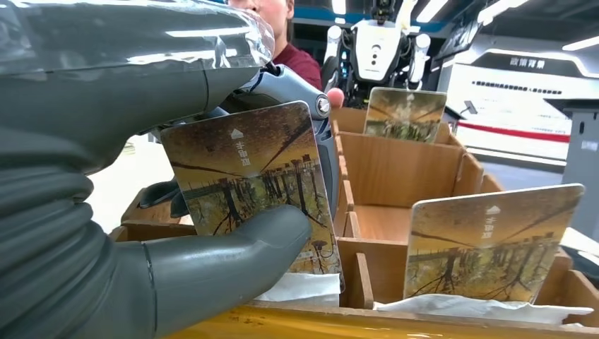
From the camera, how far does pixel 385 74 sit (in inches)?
72.24
